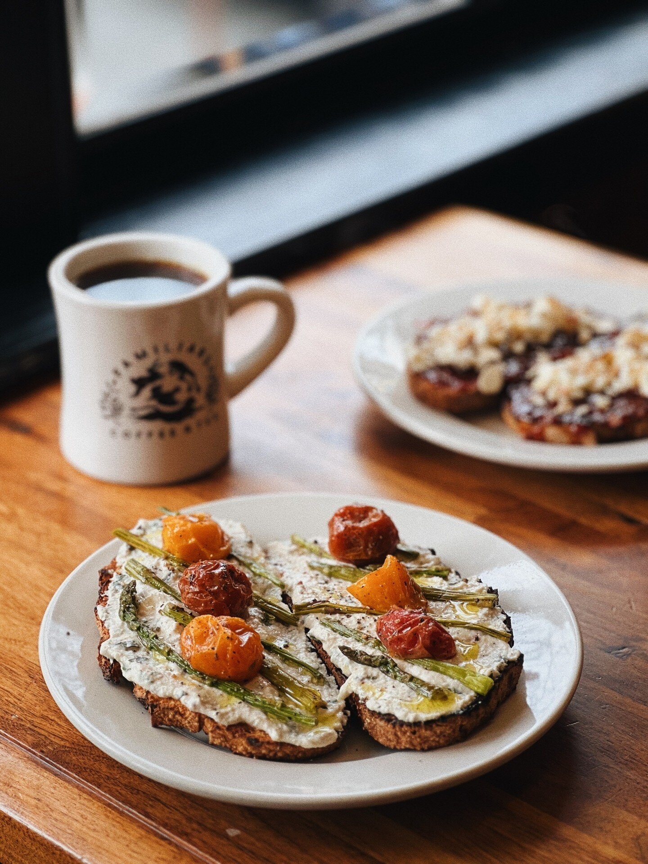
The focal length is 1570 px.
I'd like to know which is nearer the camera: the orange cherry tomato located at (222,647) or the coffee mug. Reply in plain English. The orange cherry tomato is closest.
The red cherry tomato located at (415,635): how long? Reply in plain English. Around 3.2 cm long.
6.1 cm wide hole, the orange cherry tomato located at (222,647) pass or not Yes
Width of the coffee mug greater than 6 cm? Yes
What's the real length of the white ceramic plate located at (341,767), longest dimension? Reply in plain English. It's 20.3 cm long.
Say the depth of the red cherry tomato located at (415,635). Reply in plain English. It's roughly 60.4 cm from the lens.
